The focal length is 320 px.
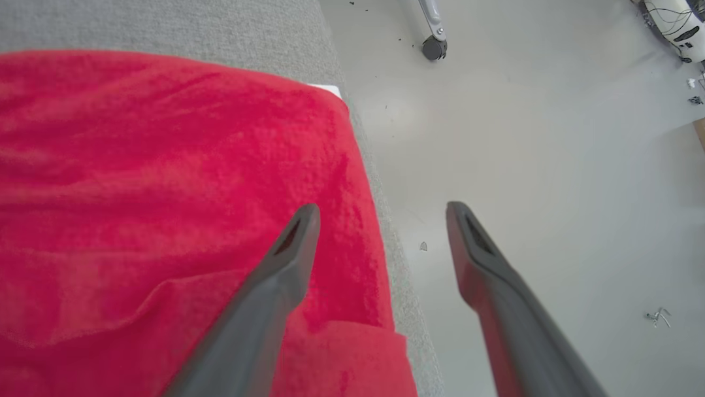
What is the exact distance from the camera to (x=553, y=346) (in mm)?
61

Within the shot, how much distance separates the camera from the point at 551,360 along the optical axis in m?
0.059

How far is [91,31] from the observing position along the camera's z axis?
151mm

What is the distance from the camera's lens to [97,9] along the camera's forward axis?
0.155 meters

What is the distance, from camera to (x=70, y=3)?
148mm

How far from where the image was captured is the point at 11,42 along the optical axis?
13.2cm
